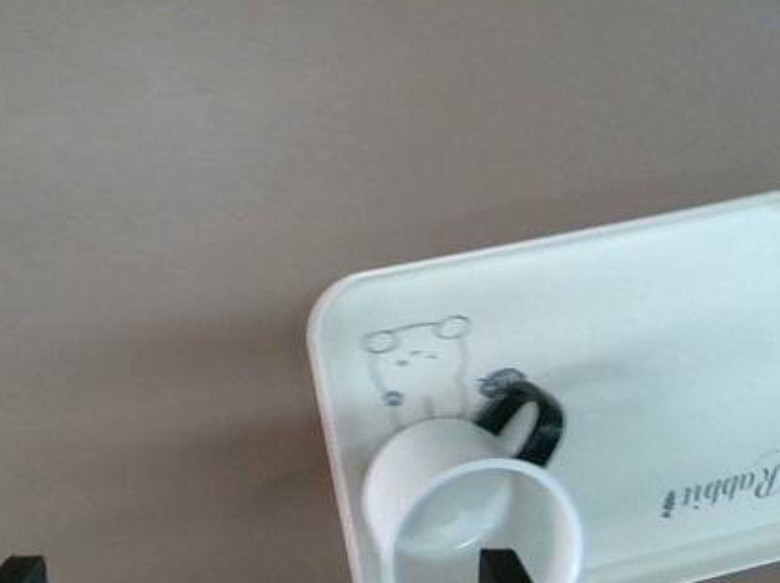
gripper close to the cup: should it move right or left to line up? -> Right.
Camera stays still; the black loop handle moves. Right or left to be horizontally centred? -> Left.
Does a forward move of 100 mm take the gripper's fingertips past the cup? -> No.
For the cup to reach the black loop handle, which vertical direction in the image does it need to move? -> Up.
